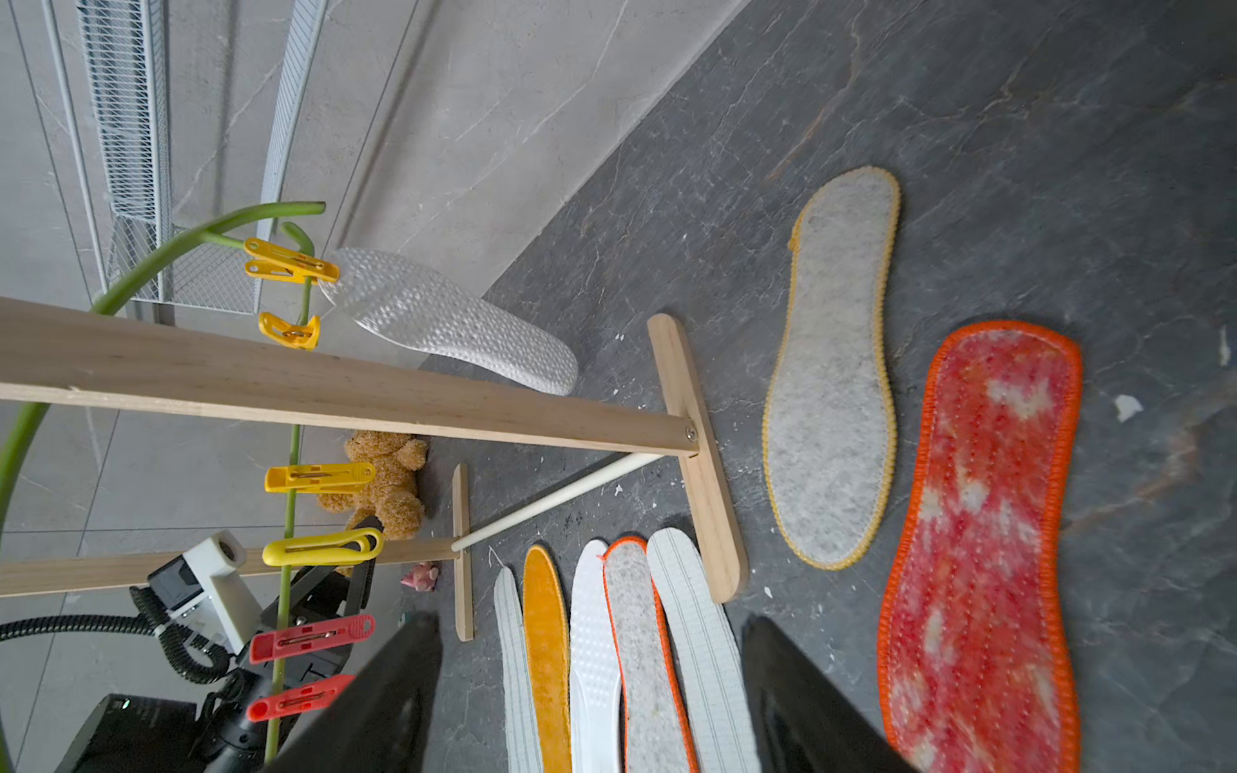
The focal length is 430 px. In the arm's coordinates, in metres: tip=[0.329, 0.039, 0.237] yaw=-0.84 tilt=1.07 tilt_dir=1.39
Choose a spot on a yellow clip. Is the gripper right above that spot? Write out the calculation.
Yellow clip: pixel (303, 551)
Going straight down, the gripper lands at: (899, 576)
Offset right in the picture ~ -0.224 m
Offset up in the picture ~ 0.009 m
Picture right, in the arm's axes = (cos(yaw), sin(yaw)) = (cos(-0.84), sin(-0.84)) = (0.667, -0.745)
Picture up, in the arm's axes = (-sin(yaw), cos(yaw)) = (0.745, 0.667)
Move = offset right * picture right + offset up * picture up = -0.224 * (0.667, -0.745) + 0.009 * (0.745, 0.667) = (-0.143, 0.173) m
Target = tip + move = (0.329, 0.039) + (-0.143, 0.173) = (0.186, 0.212) m
Length of the move = sqrt((-0.143)**2 + 0.173**2) = 0.224 m
Lined up (within 0.02 m)? 0.224 >= 0.02, so no
